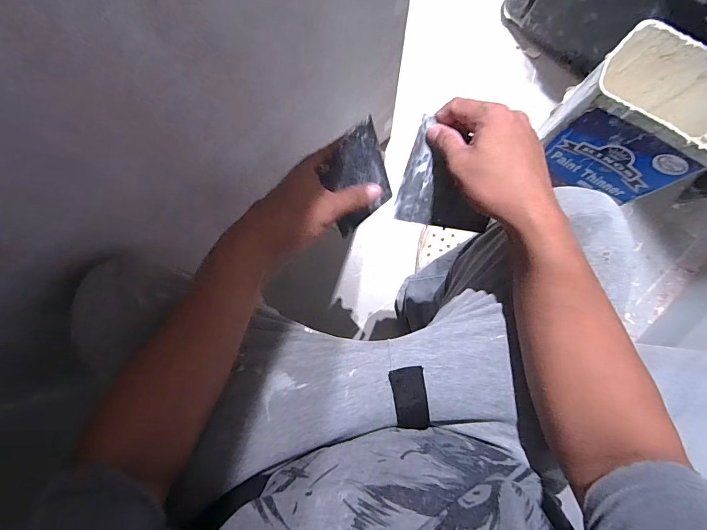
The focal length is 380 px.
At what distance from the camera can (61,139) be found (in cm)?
28.4

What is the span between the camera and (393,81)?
64.9cm

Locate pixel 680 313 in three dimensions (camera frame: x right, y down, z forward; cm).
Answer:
(64.6, 9.6, 75.6)

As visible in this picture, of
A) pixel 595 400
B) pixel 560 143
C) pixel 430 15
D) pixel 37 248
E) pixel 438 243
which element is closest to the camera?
pixel 595 400

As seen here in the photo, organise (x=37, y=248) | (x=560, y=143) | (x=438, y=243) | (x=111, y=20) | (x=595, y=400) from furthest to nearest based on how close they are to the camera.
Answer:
(x=438, y=243)
(x=560, y=143)
(x=37, y=248)
(x=595, y=400)
(x=111, y=20)

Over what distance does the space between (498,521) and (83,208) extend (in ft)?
1.378

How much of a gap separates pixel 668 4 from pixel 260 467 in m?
0.936

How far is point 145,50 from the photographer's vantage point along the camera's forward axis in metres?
0.275

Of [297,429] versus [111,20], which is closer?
[111,20]

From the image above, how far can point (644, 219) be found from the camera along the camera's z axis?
0.843m

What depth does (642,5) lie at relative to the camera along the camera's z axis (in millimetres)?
682

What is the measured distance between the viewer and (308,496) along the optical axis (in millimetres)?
313

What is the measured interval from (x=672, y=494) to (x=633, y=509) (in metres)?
0.027

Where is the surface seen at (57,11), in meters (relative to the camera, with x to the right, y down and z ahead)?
(-0.169, -0.145, 0.219)

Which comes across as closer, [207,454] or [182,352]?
[182,352]

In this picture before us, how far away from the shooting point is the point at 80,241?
37.2 centimetres

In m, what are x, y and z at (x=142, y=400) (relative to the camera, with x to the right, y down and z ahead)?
(-0.168, 0.108, 0.306)

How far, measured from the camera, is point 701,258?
805mm

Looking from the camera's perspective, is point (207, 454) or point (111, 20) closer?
point (111, 20)

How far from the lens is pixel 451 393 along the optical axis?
37.3 cm

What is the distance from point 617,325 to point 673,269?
0.688 m

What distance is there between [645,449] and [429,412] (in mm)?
169

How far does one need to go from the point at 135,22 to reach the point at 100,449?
302 mm
